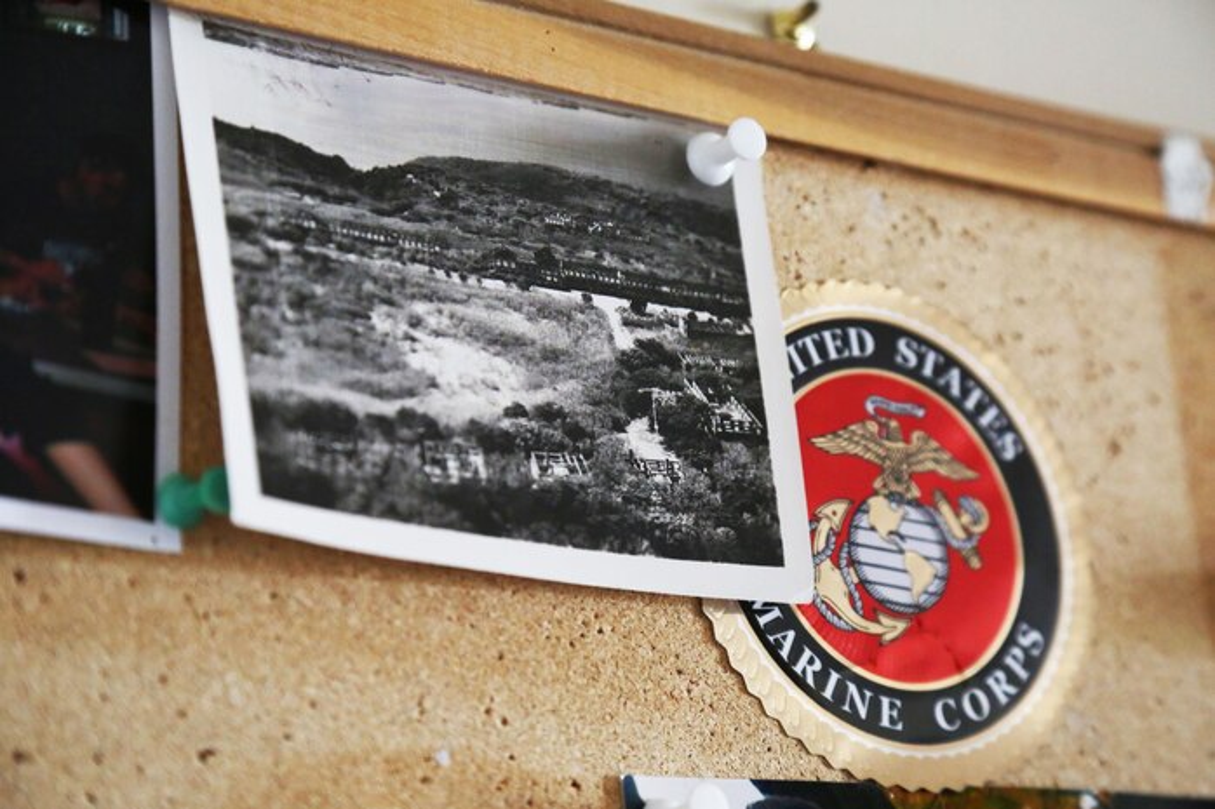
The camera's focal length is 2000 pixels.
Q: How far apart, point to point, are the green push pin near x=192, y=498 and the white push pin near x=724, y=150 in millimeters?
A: 129
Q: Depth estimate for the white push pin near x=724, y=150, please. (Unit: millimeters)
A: 402
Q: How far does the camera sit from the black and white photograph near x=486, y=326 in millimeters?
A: 375
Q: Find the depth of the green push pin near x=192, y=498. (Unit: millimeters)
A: 348
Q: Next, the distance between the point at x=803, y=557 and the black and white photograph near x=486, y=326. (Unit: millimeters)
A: 77
